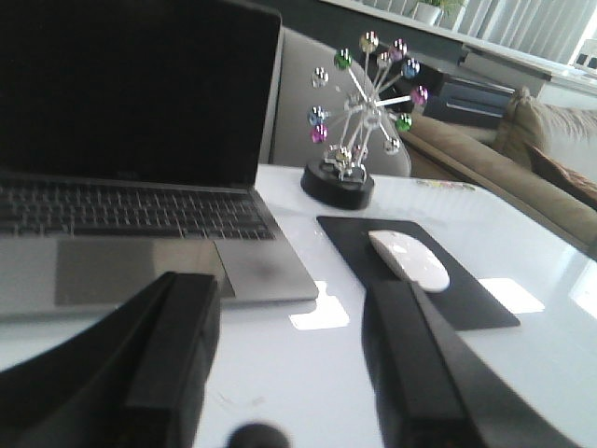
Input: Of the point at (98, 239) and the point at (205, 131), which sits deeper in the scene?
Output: The point at (205, 131)
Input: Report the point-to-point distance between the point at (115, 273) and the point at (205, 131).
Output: 0.219 m
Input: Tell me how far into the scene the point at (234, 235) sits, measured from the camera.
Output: 0.477 m
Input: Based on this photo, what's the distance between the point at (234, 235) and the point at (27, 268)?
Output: 0.187 m
